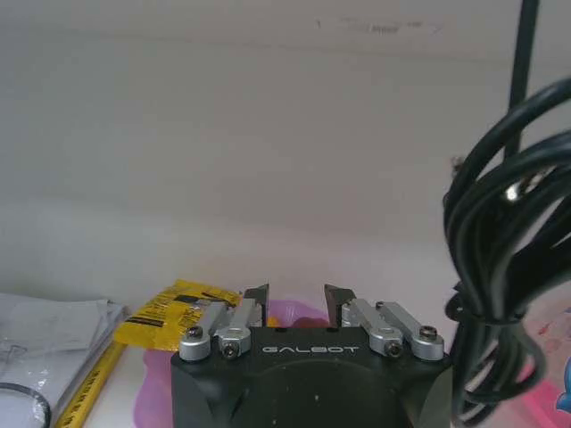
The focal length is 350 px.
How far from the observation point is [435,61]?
36.5cm

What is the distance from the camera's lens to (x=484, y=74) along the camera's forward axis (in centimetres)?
36.0

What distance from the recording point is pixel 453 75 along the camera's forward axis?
0.363 metres

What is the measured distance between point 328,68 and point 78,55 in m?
0.287

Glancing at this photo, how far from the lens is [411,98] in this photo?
372mm

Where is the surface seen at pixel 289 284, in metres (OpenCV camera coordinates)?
(0.012, 0.085, 0.435)

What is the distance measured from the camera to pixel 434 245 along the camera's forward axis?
405 millimetres

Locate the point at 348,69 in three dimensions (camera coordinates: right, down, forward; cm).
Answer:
(7.4, -16.1, 37.4)

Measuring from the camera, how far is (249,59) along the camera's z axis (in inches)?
15.05

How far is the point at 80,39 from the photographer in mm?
393

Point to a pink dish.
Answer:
(299,314)

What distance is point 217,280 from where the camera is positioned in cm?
45.1

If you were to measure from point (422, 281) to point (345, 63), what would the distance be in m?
0.266

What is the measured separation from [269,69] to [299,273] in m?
0.242

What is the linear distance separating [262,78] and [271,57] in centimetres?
2.5
